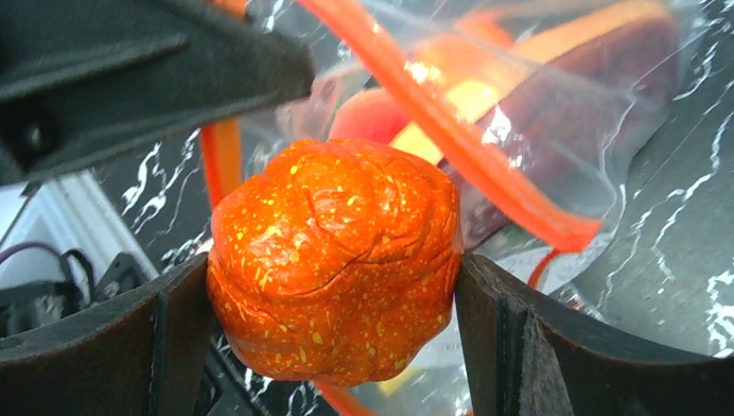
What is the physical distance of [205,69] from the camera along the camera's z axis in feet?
0.404

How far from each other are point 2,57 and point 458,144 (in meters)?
0.113

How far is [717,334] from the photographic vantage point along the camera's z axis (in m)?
0.250

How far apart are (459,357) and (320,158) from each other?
221mm

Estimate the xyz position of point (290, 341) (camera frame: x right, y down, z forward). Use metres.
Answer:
(-0.020, 0.034, 0.116)

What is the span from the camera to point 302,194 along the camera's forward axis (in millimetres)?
117

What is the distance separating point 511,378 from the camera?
9.5cm

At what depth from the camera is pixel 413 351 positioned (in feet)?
0.438

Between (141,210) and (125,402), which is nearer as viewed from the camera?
(125,402)

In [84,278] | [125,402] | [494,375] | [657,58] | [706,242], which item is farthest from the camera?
[84,278]

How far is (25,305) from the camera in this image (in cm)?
32.7

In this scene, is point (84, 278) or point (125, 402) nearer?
point (125, 402)

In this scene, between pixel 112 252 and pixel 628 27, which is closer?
pixel 628 27

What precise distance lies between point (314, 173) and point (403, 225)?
2.7cm

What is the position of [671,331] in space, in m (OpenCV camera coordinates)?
(0.173, 0.070, 0.260)

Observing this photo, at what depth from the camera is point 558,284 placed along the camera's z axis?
289 mm

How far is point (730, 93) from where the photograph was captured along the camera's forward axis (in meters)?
0.269

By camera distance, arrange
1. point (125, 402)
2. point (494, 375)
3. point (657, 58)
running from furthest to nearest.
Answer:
point (657, 58)
point (494, 375)
point (125, 402)

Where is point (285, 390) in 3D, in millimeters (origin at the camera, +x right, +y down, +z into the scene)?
(-65, 145, 364)

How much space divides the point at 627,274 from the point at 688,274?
3.1 centimetres

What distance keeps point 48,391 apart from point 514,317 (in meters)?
0.080

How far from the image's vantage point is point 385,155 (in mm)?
126

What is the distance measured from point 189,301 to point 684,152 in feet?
0.947
